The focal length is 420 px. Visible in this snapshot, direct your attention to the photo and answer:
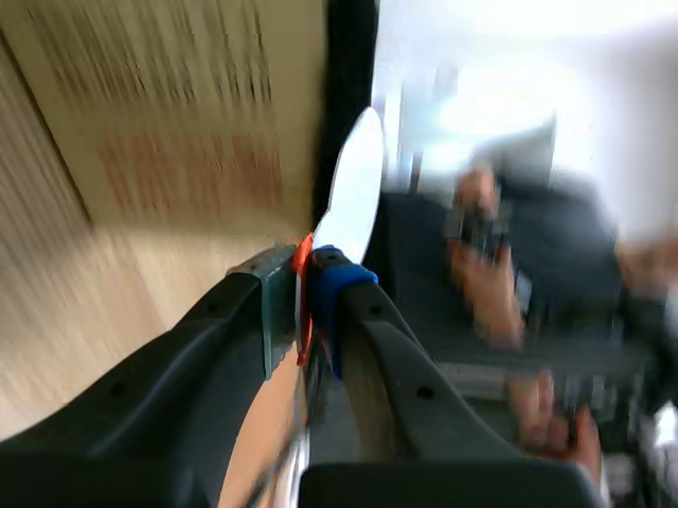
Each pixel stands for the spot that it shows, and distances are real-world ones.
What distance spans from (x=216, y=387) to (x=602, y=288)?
39.14 inches

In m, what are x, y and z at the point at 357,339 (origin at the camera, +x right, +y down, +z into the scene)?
(0.002, 0.017, 0.081)

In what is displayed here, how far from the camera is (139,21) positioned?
0.117 m

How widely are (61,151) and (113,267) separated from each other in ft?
0.203

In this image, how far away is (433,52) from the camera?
7.957 feet

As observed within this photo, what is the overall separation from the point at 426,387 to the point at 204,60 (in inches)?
4.41

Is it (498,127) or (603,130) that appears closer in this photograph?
(603,130)

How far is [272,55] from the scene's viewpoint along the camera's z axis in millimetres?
119

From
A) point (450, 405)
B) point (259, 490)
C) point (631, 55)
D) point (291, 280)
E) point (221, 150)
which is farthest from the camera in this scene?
point (631, 55)

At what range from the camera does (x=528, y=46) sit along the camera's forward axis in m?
2.276

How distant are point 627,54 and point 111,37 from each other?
9.538 ft

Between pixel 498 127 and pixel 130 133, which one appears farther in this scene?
pixel 498 127

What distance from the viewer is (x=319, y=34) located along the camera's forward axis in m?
0.113

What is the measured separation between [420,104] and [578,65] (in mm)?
908

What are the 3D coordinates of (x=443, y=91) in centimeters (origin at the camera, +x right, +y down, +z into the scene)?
(58.8, -96.0, 248.0)

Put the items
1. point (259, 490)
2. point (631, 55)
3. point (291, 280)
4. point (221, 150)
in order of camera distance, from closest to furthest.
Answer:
point (291, 280) < point (221, 150) < point (259, 490) < point (631, 55)

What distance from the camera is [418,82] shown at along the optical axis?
2.476 m

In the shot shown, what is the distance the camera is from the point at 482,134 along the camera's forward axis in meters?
2.673

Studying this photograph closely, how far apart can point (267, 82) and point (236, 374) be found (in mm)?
86

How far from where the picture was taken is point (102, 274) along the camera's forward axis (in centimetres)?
18.7

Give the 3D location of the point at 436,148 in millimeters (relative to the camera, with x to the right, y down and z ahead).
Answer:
(611, -685, 2765)

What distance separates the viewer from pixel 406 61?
8.058 ft

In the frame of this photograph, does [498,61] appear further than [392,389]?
Yes
